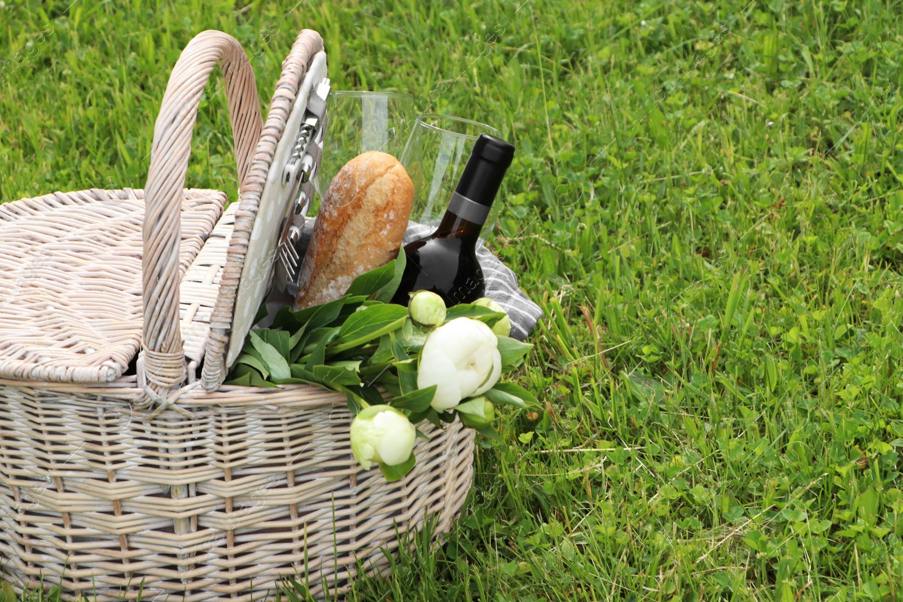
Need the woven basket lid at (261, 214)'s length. That's around 26.6 cm.
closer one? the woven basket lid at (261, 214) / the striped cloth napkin It looks like the woven basket lid is nearer.
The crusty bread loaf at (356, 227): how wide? I'd put it at 7.1 cm.
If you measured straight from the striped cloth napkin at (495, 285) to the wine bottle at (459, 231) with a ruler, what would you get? 10.2 cm
